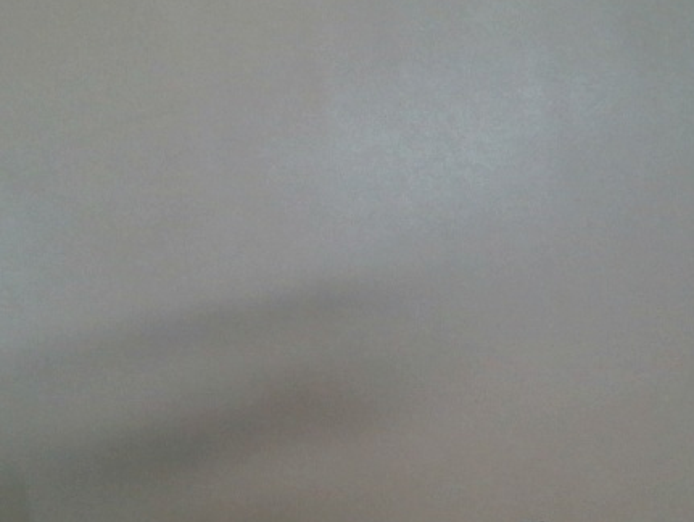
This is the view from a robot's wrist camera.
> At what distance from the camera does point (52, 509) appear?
About 60.6 centimetres.
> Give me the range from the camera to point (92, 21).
About 57.3 centimetres.
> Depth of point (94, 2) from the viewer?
About 57.2 centimetres.
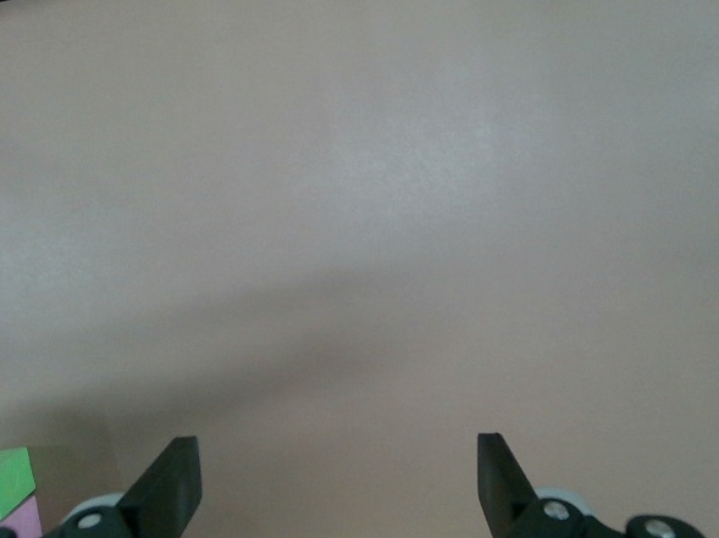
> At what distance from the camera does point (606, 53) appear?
About 56.5 centimetres.
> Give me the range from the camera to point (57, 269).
About 59.9 centimetres.
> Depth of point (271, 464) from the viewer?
About 62.4 centimetres.
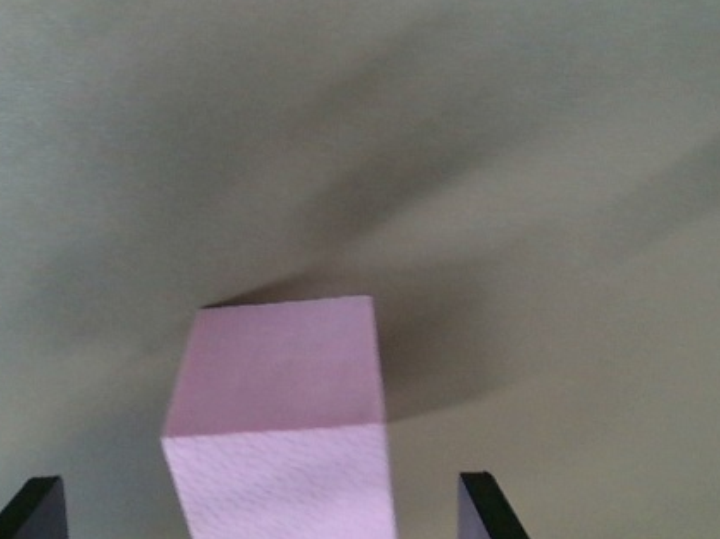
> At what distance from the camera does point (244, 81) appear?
About 18.8 centimetres.
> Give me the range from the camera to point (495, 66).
About 18.9 centimetres.
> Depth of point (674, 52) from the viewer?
About 18.9 centimetres.
